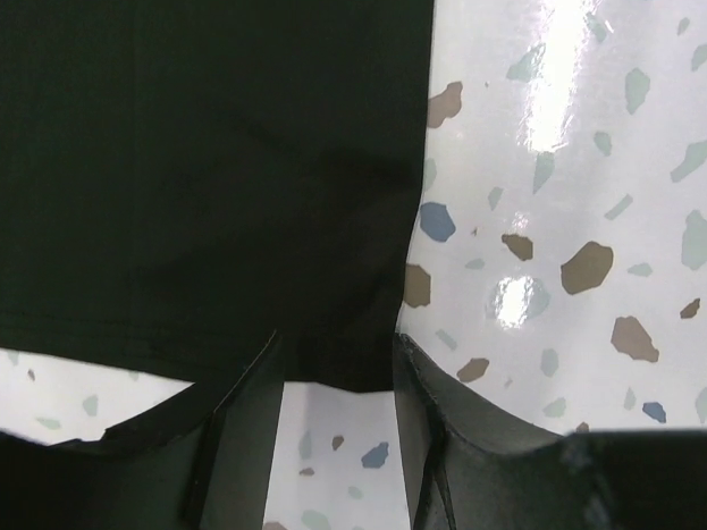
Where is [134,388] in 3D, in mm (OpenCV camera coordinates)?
(-99, 56, 201)

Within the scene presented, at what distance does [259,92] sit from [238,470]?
5.11 inches

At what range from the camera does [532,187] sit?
0.518 feet

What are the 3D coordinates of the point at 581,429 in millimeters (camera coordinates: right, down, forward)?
(92, 67, 175)

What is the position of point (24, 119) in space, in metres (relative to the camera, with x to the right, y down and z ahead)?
(-0.132, -0.058, 0.178)

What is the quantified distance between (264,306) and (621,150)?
145 mm

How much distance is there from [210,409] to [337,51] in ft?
0.419

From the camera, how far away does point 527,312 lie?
0.168m

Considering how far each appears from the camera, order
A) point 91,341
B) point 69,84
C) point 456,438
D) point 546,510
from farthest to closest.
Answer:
point 91,341
point 69,84
point 456,438
point 546,510

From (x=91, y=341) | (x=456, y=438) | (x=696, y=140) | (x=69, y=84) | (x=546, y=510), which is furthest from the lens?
(x=91, y=341)

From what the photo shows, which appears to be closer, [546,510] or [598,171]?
[546,510]

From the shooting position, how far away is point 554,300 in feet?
0.543

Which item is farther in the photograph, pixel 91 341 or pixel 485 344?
pixel 91 341

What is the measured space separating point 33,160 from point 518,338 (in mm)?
208

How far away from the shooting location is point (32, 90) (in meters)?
0.175

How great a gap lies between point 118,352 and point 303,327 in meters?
0.085

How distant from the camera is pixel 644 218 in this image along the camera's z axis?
0.507ft

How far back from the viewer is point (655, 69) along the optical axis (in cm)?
14.4

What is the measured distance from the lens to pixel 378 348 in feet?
0.584

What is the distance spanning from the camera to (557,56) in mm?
147

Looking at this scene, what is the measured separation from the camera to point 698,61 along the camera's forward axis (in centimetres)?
14.2

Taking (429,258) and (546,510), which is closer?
(546,510)

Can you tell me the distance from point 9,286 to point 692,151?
27.7cm
